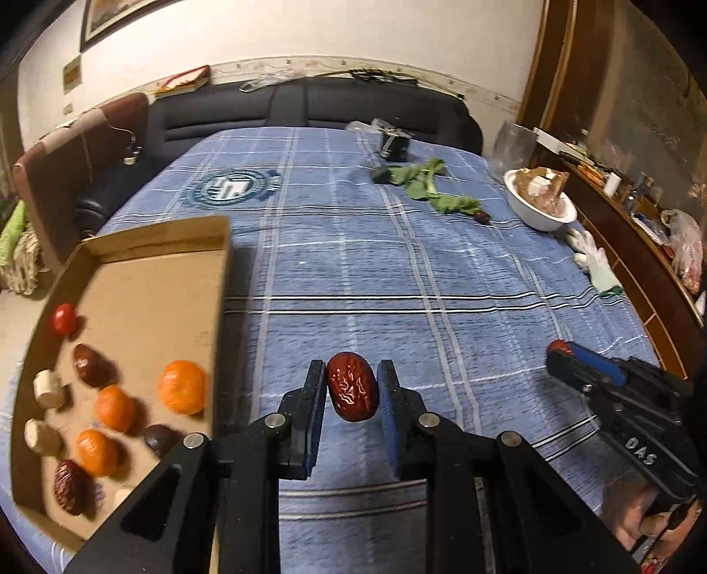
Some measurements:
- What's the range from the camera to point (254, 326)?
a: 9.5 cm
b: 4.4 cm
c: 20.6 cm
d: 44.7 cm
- c: 20.6 cm
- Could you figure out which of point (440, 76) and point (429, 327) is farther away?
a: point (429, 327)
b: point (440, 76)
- b: point (440, 76)
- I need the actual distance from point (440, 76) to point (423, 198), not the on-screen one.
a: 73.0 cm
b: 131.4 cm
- b: 131.4 cm
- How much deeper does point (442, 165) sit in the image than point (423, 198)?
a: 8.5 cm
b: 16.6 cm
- a: 8.5 cm
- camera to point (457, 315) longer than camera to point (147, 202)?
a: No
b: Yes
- a: No
